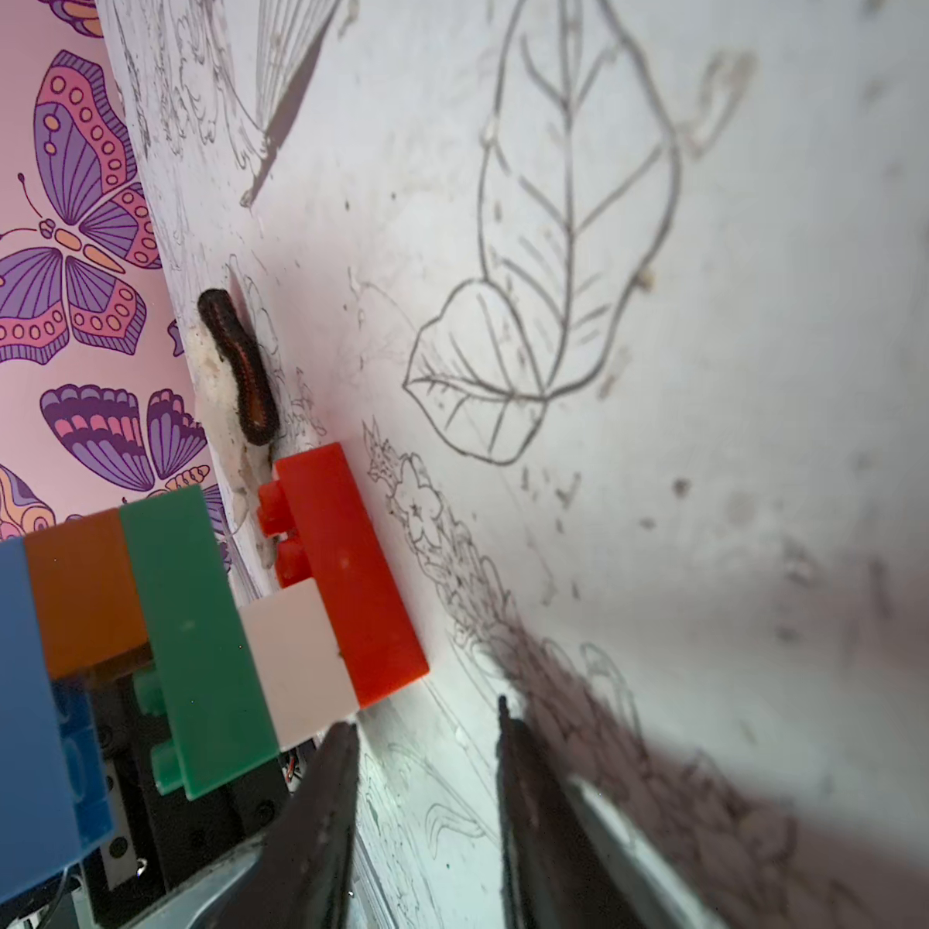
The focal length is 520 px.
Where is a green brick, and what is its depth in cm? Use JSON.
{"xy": [201, 685], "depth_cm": 11.2}
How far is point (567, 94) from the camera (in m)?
0.05
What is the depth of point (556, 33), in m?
0.05
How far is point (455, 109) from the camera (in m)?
0.07
